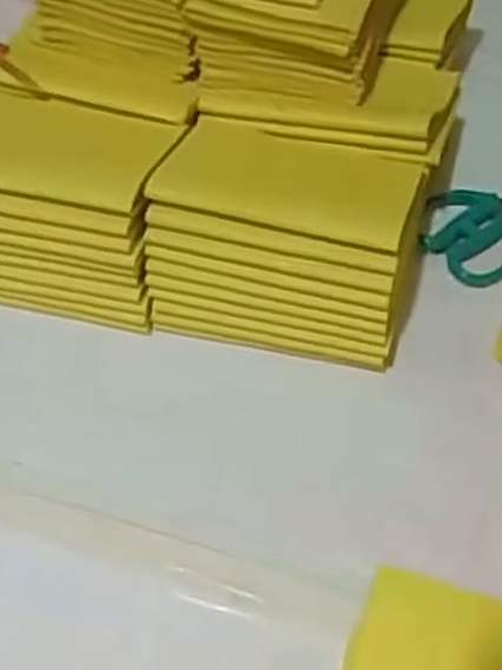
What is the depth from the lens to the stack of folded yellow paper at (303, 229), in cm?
62.0
